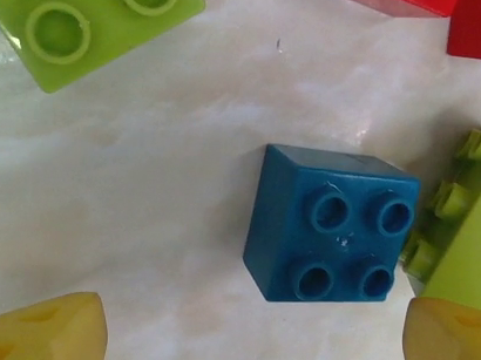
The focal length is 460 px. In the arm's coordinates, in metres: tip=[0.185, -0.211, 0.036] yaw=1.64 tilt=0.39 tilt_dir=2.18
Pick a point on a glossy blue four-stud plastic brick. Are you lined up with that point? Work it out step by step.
Glossy blue four-stud plastic brick: pixel (330, 223)
Where the gripper would land: (222, 261)
Offset right in the picture ~ 0.018 m
Offset up in the picture ~ 0.017 m
Picture right, in the arm's axes = (cos(yaw), sin(yaw)) = (cos(1.64), sin(1.64)) = (-0.069, 0.998)
Picture up, in the arm's axes = (-sin(yaw), cos(yaw)) = (-0.998, -0.069)
Move = offset right * picture right + offset up * picture up = 0.018 * (-0.069, 0.998) + 0.017 * (-0.998, -0.069) = (-0.018, 0.017) m
Goal = tip + move = (0.185, -0.211) + (-0.018, 0.017) = (0.167, -0.194) m
Distance to move = sqrt((-0.018)**2 + 0.017**2) = 0.025 m
Lined up (within 0.02 m)? 0.025 >= 0.02, so no
